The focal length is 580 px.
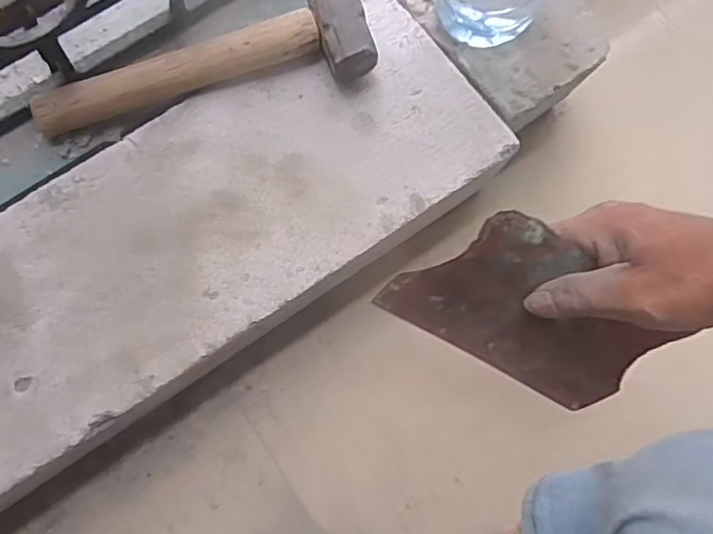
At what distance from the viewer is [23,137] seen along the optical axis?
464 millimetres

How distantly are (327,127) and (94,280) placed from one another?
22.9 cm

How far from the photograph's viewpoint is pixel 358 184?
1.572ft

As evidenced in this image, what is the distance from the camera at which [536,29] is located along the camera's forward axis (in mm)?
528

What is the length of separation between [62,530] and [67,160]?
1.050ft

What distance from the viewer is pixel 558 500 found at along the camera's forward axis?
1.034ft

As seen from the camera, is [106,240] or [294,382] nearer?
[106,240]

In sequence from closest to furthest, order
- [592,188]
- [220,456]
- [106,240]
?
[106,240] < [220,456] < [592,188]

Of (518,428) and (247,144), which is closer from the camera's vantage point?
(247,144)

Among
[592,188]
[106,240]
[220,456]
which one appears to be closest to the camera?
[106,240]

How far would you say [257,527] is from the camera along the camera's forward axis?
50.5 cm

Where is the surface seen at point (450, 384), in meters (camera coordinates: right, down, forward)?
(0.079, 0.104, 0.543)

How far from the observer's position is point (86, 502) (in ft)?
1.582

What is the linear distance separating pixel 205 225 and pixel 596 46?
1.209ft

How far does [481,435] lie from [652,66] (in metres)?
0.411

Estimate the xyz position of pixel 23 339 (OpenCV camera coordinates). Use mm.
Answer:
(-259, 57, 417)

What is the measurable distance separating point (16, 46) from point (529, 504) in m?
0.452

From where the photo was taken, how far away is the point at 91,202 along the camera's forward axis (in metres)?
0.446

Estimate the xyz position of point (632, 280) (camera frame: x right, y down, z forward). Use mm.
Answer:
(141, 6, 332)

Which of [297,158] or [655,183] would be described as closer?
[297,158]

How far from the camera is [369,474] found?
1.727ft

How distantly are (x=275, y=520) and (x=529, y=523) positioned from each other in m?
0.260

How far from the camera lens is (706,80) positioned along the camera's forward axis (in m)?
0.651
